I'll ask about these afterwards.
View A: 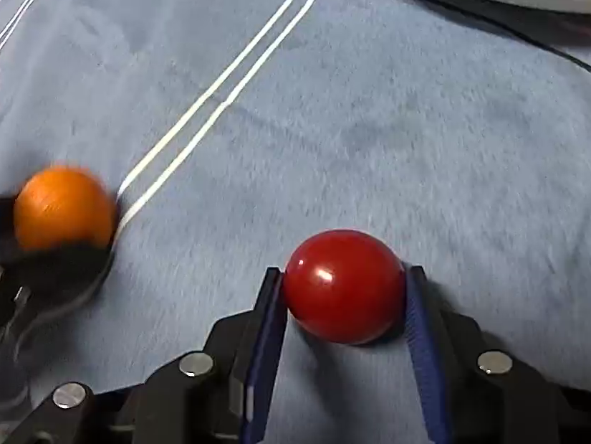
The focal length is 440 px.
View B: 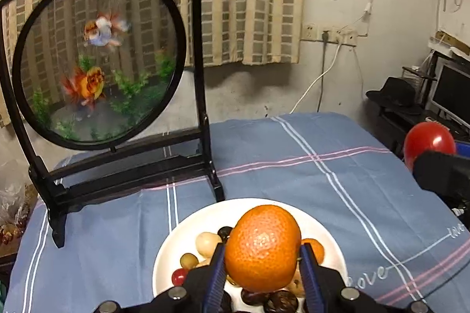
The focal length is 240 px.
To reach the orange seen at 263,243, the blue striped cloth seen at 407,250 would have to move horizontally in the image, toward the left.
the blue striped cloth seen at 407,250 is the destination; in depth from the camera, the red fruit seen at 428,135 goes farther
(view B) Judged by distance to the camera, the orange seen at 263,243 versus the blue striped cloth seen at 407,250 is closer.
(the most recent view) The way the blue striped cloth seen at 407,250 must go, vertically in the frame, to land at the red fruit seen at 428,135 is up.
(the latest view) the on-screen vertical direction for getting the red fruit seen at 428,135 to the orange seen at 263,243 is down
